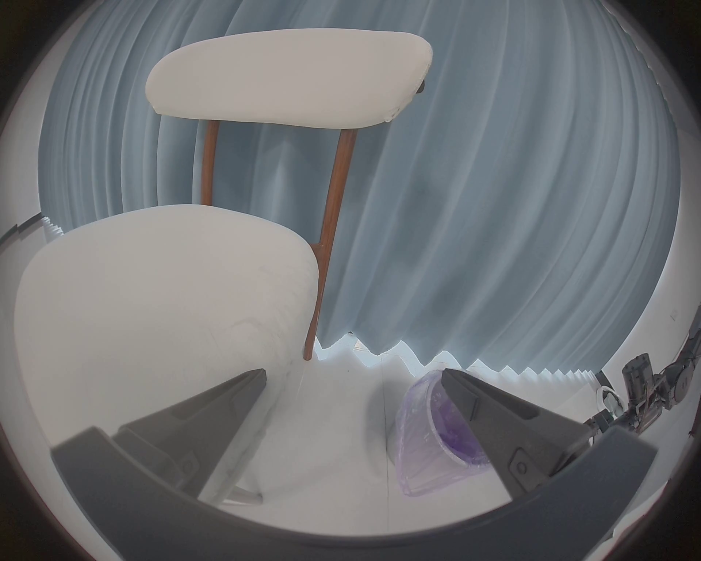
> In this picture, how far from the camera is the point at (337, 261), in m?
0.447 m
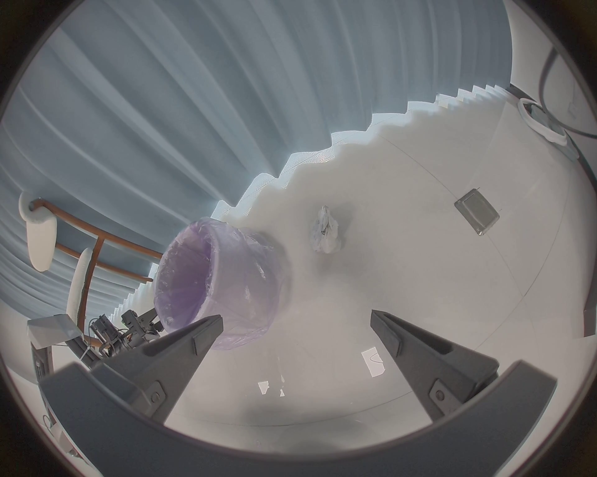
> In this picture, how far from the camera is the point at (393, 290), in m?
0.331 m
